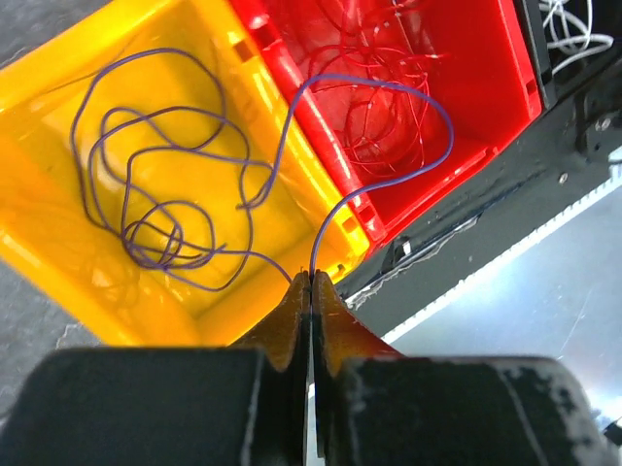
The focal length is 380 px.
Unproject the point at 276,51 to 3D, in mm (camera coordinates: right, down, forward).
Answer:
(-16, -70, 145)

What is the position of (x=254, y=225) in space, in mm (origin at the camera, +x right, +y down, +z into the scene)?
(-40, -5, 245)

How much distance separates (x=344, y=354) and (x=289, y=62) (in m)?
0.118

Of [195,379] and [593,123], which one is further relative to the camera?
[593,123]

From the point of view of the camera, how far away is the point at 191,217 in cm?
22.8

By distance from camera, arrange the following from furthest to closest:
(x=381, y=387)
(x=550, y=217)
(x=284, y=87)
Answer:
(x=550, y=217) > (x=284, y=87) > (x=381, y=387)

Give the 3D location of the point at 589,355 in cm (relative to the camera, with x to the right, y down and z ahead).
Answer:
(32.8, 14.7, 45.3)

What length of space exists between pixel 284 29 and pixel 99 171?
0.128 metres

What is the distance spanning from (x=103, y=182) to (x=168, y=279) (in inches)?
2.65

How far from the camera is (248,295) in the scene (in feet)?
0.796

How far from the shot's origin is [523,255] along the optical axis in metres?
0.352

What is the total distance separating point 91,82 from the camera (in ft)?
0.609

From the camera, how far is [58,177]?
195 mm

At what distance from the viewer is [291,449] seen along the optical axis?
66mm

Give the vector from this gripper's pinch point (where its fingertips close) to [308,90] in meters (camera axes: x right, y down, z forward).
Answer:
(-0.001, -0.078, 0.006)

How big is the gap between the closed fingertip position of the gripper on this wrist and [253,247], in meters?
0.108

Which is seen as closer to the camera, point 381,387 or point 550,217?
point 381,387

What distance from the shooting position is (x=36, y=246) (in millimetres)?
140

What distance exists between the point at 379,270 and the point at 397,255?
0.72 inches

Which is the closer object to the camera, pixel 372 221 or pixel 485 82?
pixel 372 221

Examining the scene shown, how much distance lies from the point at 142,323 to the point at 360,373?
0.171m

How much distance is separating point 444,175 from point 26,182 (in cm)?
22.2

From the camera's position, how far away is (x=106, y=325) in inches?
6.11

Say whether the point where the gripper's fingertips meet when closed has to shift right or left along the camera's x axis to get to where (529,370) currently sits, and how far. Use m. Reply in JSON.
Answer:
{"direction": "right", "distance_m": 0.021}

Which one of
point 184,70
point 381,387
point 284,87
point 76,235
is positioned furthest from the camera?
point 184,70

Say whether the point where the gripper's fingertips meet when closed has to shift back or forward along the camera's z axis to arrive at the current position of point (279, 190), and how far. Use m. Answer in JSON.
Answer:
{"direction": "forward", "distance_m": 0.094}

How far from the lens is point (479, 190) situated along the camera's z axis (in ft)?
1.012
